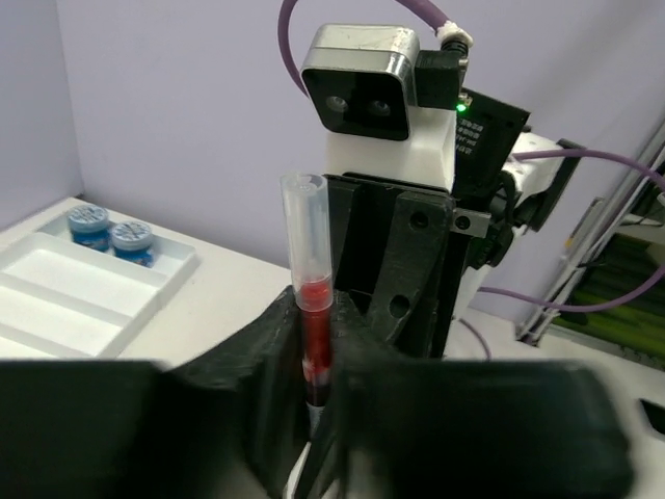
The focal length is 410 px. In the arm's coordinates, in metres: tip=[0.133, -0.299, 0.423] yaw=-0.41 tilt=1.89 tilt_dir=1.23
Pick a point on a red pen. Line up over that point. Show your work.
Red pen: at (303, 189)
Where the gripper would land: below the image
Error right in the image ≈ -0.012 m
Error up in the image ≈ -0.026 m, after correcting for the viewing angle (in raw pixels, the point is above the landing spot)
Image right, in the arm's axes = (cos(yaw), sin(yaw)) = (cos(-0.41), sin(-0.41)) = (0.917, -0.399)
Image up, in the arm's axes = (-sin(yaw), cos(yaw)) = (0.399, 0.917)
Move = error right × image right + error up × image up = -0.012 × (0.917, -0.399) + (-0.026) × (0.399, 0.917) = (-0.021, -0.019) m
Goal = tip + move = (0.133, -0.299) + (-0.021, -0.019) = (0.112, -0.318) m
Length of the move = √((-0.021)² + (-0.019)²) = 0.028 m
Lined up already (within 0.02 m)? 0.028 ≥ 0.02, so no
